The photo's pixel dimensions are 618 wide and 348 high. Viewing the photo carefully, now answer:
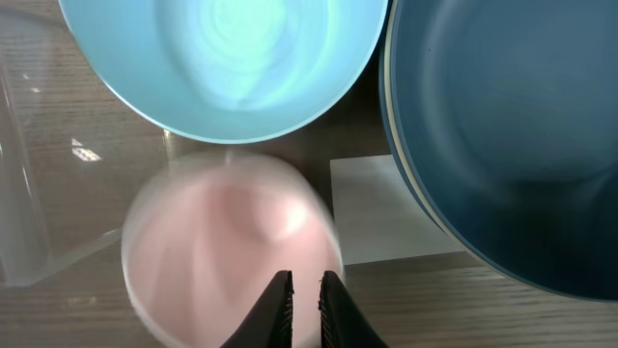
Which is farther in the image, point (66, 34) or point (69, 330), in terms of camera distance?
point (69, 330)

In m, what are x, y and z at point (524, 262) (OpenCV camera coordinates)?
(0.102, 0.041, 0.147)

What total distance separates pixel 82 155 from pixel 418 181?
19.6 centimetres

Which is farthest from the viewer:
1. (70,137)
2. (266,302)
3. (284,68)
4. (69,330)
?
(69,330)

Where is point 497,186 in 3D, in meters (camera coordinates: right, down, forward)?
(0.106, 0.006, 0.176)

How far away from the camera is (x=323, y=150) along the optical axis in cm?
19.7

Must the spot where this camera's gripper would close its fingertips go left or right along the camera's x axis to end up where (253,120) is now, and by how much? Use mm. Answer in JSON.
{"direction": "left", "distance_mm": 26}

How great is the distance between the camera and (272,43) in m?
0.164

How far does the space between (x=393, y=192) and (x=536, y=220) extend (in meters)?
0.079

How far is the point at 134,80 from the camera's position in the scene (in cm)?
13.3

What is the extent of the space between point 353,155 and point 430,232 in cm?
7.6

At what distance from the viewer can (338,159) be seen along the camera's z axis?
19.8cm

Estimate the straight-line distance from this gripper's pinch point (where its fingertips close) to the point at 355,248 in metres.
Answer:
0.121

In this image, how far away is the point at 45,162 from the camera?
19.1 cm

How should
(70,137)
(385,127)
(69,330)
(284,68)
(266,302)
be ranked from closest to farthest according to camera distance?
(266,302), (385,127), (284,68), (70,137), (69,330)

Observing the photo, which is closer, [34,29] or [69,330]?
[34,29]

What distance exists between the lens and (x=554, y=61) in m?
0.170

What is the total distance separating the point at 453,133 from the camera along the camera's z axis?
0.171 metres

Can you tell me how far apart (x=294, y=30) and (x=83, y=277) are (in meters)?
0.207

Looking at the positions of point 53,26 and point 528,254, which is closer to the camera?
point 528,254

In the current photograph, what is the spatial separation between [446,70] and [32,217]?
264mm

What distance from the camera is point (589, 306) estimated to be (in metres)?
0.231

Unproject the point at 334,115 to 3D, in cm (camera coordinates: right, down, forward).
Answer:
(1.5, -3.6, 19.3)

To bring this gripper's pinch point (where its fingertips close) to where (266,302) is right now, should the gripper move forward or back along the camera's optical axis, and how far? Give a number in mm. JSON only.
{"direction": "back", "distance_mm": 23}

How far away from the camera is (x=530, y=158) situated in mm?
178

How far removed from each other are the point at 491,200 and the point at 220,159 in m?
0.158

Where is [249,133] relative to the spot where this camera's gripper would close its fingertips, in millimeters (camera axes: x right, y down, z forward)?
(-25, -51, 39)
